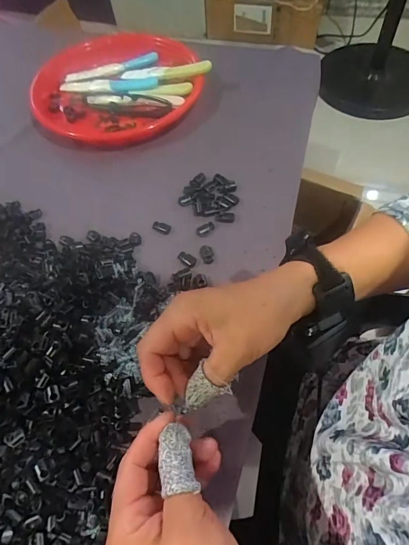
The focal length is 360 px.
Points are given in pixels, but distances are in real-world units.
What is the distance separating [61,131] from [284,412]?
1.655 feet

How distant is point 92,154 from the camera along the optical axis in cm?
51.9

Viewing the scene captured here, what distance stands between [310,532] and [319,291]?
0.189 metres

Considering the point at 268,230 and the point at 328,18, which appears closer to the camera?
the point at 268,230

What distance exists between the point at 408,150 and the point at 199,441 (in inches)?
60.43

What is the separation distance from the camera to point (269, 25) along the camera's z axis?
63.34 inches

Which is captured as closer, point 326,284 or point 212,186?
point 326,284

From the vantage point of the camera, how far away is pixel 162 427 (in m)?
0.254

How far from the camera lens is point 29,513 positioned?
0.897 ft

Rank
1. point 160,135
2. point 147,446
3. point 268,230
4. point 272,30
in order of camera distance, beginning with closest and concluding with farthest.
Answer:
point 147,446, point 268,230, point 160,135, point 272,30

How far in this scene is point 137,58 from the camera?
61.6 centimetres

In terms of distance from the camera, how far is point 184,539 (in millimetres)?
206

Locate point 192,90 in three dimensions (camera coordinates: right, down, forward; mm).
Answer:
(-19, -278, 549)

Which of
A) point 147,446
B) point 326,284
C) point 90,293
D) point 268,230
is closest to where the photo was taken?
point 147,446

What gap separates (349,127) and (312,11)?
0.666m

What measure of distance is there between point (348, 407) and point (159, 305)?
0.647ft

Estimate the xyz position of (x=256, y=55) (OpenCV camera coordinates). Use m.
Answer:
(0.090, -0.379, 0.626)

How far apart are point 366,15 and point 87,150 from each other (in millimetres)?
1995

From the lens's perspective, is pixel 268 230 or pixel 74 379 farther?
pixel 268 230

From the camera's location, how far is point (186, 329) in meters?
0.259

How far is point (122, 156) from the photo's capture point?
516mm

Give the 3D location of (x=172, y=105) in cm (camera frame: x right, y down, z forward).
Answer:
(-4.8, -24.9, 53.7)

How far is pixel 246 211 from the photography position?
435 millimetres
